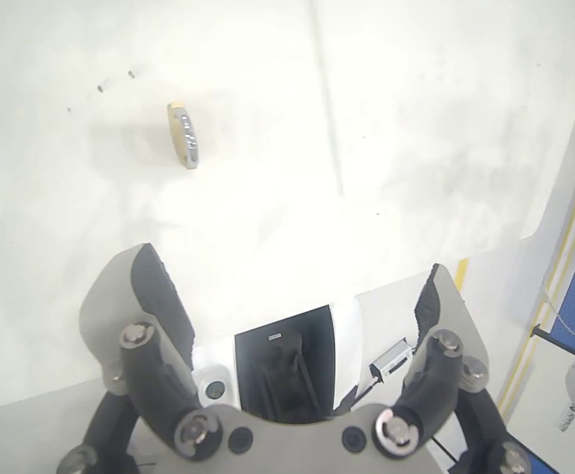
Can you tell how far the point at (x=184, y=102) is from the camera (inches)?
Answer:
8.6 in
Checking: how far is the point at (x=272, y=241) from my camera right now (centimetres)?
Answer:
29.3 cm
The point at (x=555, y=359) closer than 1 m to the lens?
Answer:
no
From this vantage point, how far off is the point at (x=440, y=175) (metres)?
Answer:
0.367 m
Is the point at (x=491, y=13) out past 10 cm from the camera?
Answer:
yes
